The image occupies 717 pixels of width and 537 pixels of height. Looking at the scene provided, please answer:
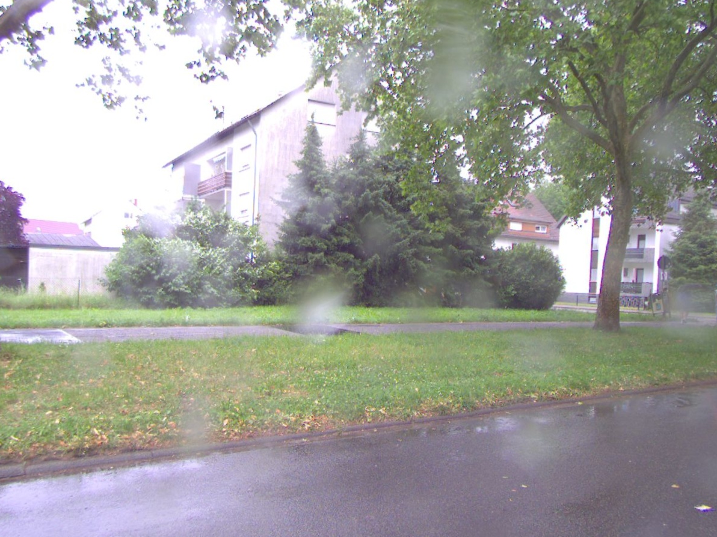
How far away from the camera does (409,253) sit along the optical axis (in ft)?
108

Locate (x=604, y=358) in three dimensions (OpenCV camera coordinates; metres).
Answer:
(4.56, 1.64, 11.68)

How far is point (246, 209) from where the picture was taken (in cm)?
3472

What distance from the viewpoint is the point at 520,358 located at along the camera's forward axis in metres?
10.5

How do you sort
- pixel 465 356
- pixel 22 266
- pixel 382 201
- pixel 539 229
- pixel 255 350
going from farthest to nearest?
pixel 539 229 → pixel 382 201 → pixel 22 266 → pixel 465 356 → pixel 255 350

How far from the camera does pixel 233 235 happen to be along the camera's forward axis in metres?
26.5

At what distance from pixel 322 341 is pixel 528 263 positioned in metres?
27.3

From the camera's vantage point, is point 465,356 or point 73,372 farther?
point 465,356

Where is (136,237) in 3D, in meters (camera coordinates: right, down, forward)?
(-9.00, -1.22, 23.12)

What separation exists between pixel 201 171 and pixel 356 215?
16334 millimetres

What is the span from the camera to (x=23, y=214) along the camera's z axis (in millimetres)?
47560

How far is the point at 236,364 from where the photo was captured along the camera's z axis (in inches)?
328

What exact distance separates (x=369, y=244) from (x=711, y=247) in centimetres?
3213

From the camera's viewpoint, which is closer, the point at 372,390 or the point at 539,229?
the point at 372,390

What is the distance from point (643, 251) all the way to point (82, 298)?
153 ft

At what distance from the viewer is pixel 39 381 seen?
645cm

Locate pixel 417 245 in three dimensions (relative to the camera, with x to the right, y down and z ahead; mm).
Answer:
(3150, -1163, 32991)

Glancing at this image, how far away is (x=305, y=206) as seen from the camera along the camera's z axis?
99.3 ft

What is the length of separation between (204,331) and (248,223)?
701 inches

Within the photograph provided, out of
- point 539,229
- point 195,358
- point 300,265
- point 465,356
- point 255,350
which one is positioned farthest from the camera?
point 539,229

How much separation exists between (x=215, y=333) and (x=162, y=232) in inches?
641

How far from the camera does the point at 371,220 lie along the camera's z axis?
30652 mm

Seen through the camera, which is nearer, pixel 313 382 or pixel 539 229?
pixel 313 382
